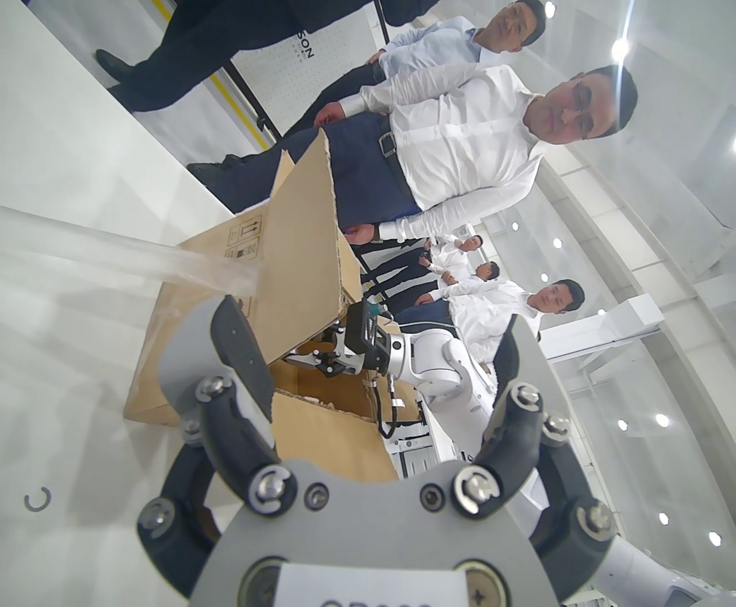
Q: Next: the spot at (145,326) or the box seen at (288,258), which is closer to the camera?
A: The box seen at (288,258)
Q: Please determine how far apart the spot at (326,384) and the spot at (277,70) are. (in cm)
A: 222.5 centimeters
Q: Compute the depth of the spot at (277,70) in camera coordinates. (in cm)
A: 178.6 centimeters
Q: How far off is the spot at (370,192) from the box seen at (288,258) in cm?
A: 82.2 centimeters
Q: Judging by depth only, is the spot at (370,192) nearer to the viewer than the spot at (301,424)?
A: No
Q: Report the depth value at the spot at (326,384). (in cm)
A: 53.3 centimeters
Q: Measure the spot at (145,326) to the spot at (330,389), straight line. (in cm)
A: 31.5 centimeters
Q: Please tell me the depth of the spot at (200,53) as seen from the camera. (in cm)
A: 91.6 centimeters
